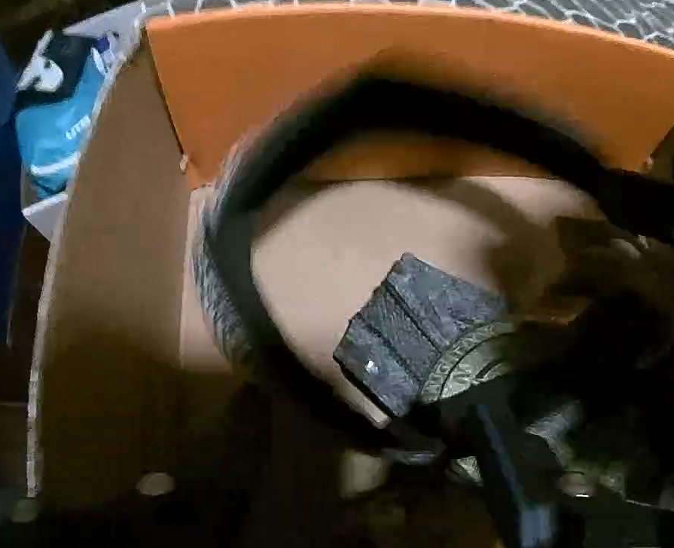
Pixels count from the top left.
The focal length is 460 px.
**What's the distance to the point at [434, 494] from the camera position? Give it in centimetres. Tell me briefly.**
Approximately 13.5 cm.

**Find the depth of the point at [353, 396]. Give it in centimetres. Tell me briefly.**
The point at [353, 396] sits about 17.6 cm away.

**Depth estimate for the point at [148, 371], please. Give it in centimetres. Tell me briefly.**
Depth: 14.6 cm.

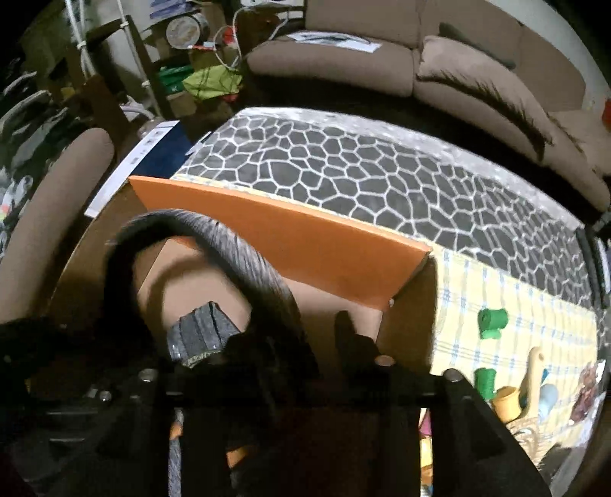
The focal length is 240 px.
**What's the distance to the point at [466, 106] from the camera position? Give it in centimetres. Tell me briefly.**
Approximately 48.8 cm.

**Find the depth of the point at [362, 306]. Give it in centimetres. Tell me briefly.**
The point at [362, 306] sits about 18.8 cm away.

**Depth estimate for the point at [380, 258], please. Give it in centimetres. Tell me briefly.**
Depth: 12.8 cm.

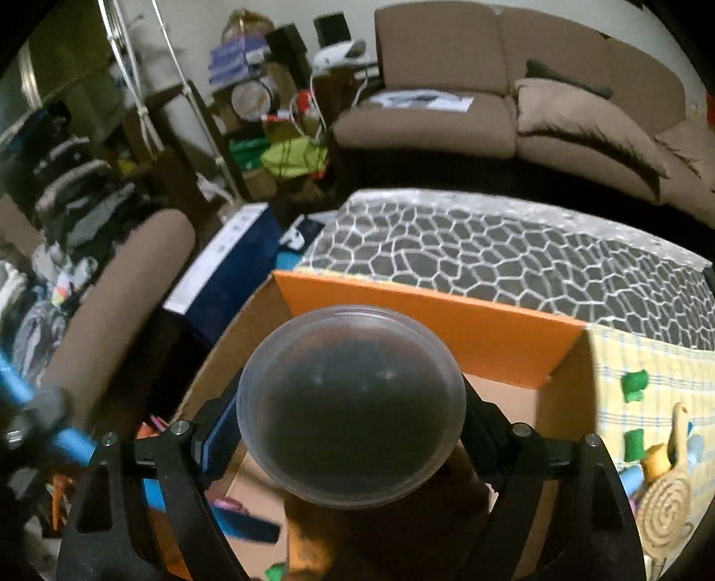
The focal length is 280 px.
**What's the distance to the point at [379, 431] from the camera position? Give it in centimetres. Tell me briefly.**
Approximately 8.0 cm.

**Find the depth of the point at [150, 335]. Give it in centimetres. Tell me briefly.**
The point at [150, 335] sits about 55.6 cm away.

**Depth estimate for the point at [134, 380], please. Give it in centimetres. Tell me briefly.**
Depth: 51.3 cm.

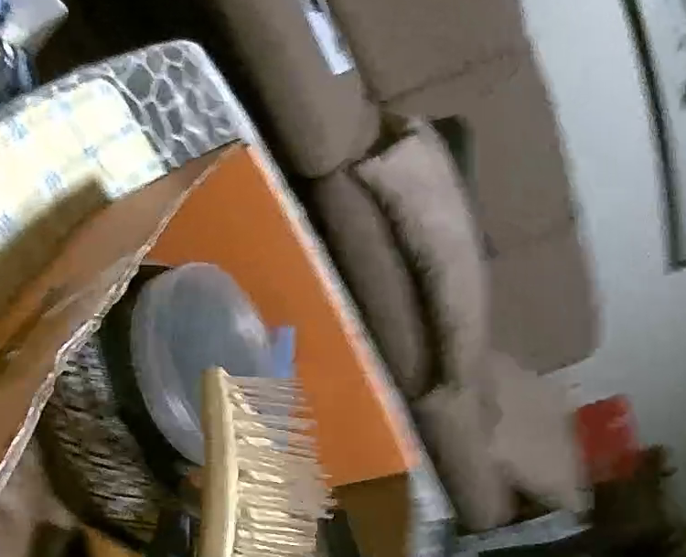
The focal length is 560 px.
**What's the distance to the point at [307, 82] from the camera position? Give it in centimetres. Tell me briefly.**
Approximately 93.6 cm.

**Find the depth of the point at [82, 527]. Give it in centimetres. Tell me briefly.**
The point at [82, 527] sits about 17.9 cm away.

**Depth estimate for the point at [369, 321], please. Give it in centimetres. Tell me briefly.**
Depth: 113.7 cm.

